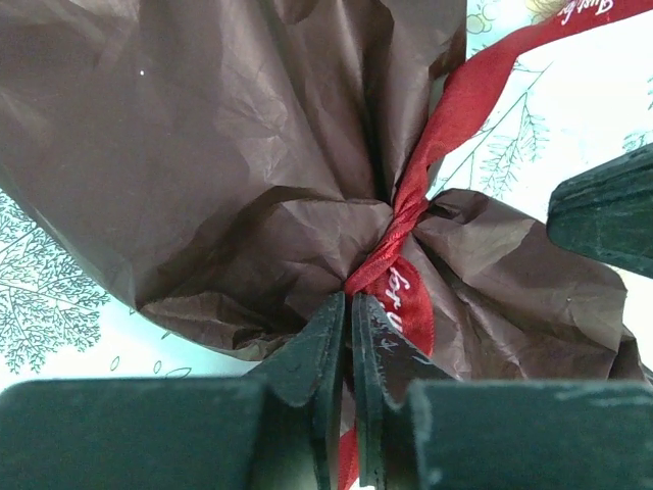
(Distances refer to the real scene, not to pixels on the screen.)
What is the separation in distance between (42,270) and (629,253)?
7.51 inches

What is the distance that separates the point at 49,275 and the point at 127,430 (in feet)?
0.546

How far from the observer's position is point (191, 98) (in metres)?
0.117

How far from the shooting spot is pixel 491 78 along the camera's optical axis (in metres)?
0.153

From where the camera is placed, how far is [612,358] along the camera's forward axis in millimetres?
149

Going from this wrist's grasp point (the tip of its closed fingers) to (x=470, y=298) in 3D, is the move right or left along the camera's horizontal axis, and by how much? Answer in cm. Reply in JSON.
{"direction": "right", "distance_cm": 4.3}

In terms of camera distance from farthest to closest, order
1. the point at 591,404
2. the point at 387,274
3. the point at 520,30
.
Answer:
1. the point at 520,30
2. the point at 387,274
3. the point at 591,404

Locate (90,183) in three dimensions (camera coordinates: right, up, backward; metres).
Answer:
(-0.063, 0.016, -0.122)

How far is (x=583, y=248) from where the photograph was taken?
95mm

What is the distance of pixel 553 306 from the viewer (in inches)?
5.82

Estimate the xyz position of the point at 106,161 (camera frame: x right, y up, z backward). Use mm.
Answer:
(-58, 22, -121)

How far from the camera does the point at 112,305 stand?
0.570 ft

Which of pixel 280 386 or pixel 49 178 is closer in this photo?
pixel 280 386

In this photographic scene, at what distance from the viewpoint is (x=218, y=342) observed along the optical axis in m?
0.135

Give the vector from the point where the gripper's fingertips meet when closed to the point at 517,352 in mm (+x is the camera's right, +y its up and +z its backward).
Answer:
(63, -20, -11)

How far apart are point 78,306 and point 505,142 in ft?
0.624

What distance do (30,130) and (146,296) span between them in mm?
52

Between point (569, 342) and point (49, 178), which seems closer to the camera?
point (49, 178)

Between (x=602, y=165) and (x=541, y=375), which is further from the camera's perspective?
(x=541, y=375)

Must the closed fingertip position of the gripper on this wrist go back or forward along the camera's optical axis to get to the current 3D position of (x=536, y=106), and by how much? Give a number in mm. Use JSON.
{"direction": "forward", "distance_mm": 48}

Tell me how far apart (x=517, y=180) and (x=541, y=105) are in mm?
38

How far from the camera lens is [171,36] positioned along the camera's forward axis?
0.115 metres

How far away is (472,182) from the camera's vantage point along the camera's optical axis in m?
0.191

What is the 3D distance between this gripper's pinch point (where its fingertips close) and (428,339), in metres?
0.028

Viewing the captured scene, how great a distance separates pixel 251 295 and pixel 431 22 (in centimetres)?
11.0

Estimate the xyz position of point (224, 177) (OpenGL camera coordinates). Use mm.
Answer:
(-27, 18, -120)

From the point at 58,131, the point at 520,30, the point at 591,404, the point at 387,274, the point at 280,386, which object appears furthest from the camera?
the point at 520,30
